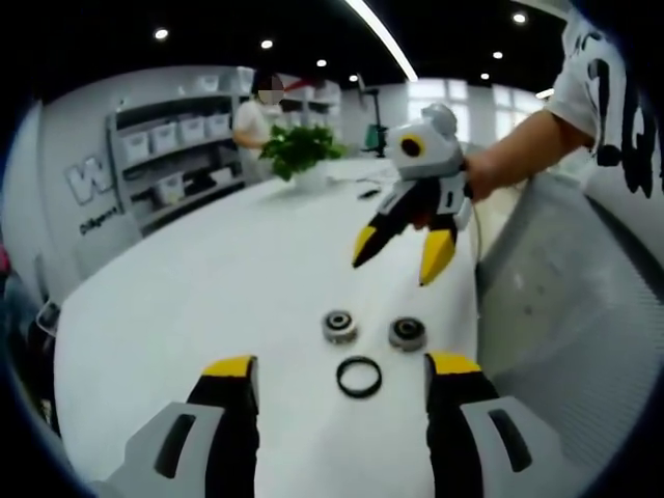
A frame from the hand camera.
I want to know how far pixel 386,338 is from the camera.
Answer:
about 0.234 meters
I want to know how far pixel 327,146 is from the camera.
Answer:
about 0.784 meters
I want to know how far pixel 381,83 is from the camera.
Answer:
about 3.716 meters
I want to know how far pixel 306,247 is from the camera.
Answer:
about 0.453 meters
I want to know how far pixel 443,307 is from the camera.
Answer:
about 0.263 meters
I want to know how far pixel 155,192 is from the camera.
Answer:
about 1.648 meters
